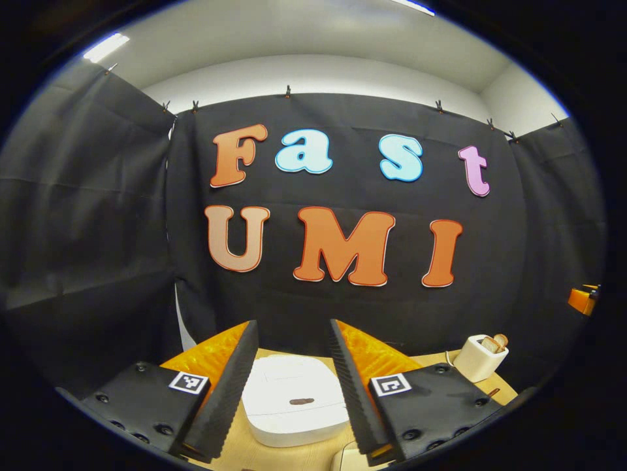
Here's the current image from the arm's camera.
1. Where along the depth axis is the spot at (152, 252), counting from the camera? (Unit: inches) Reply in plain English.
Looks like 29.8 inches.
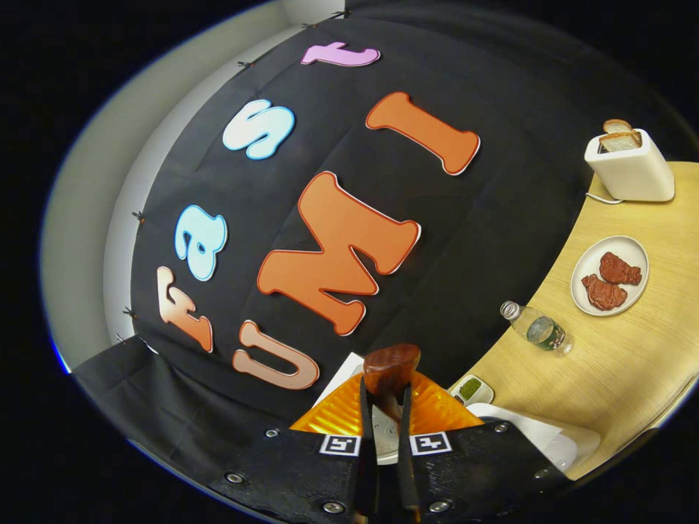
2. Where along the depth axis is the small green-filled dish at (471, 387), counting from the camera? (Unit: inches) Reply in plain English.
Looks like 19.7 inches.
